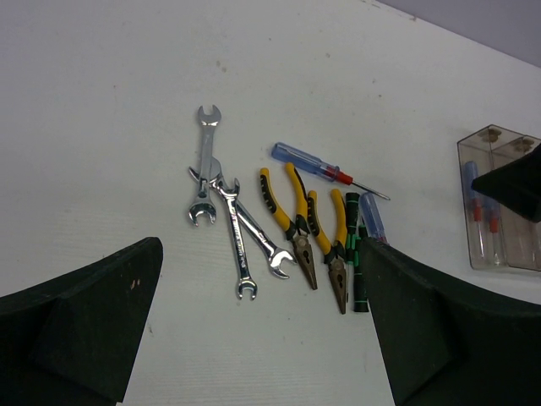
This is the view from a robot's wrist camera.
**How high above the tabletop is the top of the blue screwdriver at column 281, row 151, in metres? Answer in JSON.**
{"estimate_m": 0.015}

